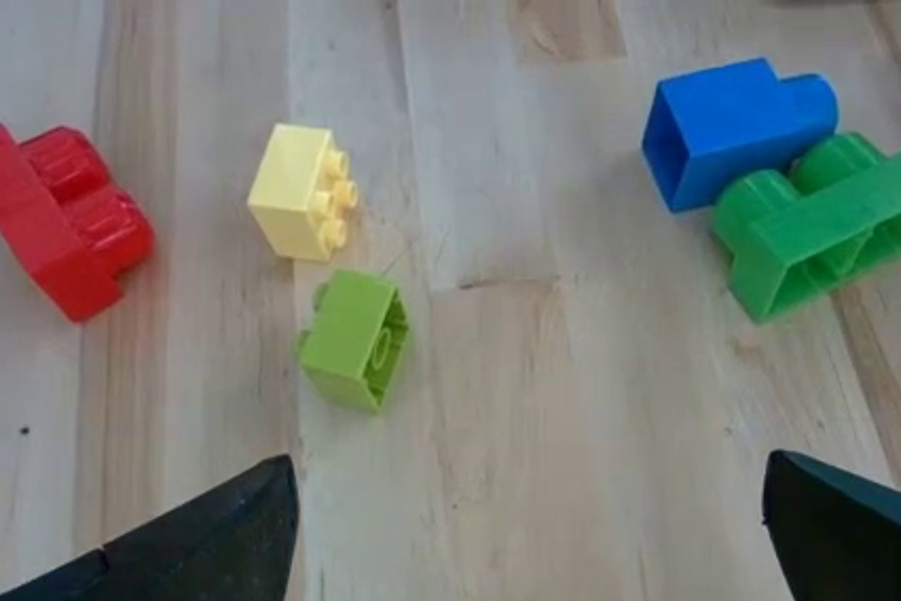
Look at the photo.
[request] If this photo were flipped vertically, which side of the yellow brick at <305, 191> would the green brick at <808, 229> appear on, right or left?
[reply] right
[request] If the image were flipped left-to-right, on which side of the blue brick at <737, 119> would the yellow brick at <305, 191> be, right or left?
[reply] right
